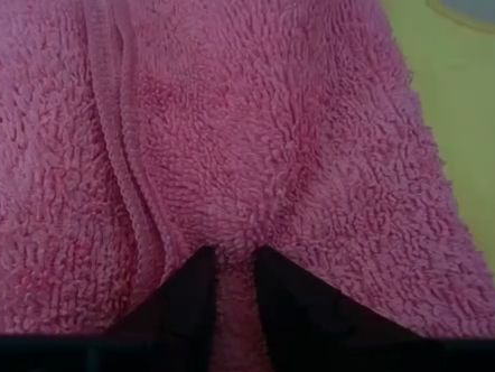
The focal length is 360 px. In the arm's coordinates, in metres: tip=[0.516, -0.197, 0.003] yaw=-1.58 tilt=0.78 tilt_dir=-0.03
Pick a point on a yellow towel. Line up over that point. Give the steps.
Yellow towel: at (488, 67)
Spot straight below the gripper: (242, 268)
Offset right in the image: about 0.091 m
Offset up in the image: about 0.072 m
Image right, in the arm's axes = (cos(yaw), sin(yaw)) = (cos(-1.58), sin(-1.58)) = (-0.009, -1.000)
Image up, in the arm's axes = (-sin(yaw), cos(yaw)) = (1.000, -0.009)
Move = offset right * image right + offset up * image up = 0.091 * (-0.009, -1.000) + 0.072 * (1.000, -0.009) = (0.071, -0.092) m
Goal = tip + move = (0.516, -0.197) + (0.071, -0.092) = (0.587, -0.289) m
Distance to move = sqrt(0.071^2 + (-0.092)^2) = 0.116 m
Already lined up (within 0.02 m)? 0.116 >= 0.02, so no
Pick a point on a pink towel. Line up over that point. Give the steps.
Pink towel: at (90, 135)
Spot straight below the gripper: (242, 268)
Offset right in the image: about -0.047 m
Offset up in the image: about 0.038 m
Image right, in the arm's axes = (cos(yaw), sin(yaw)) = (cos(-1.58), sin(-1.58)) = (-0.009, -1.000)
Image up, in the arm's axes = (-sin(yaw), cos(yaw)) = (1.000, -0.009)
Move = offset right * image right + offset up * image up = -0.047 * (-0.009, -1.000) + 0.038 * (1.000, -0.009) = (0.038, 0.047) m
Goal = tip + move = (0.516, -0.197) + (0.038, 0.047) = (0.554, -0.150) m
Distance to move = sqrt(0.038^2 + 0.047^2) = 0.060 m
Already lined up (within 0.02 m)? 0.060 >= 0.02, so no
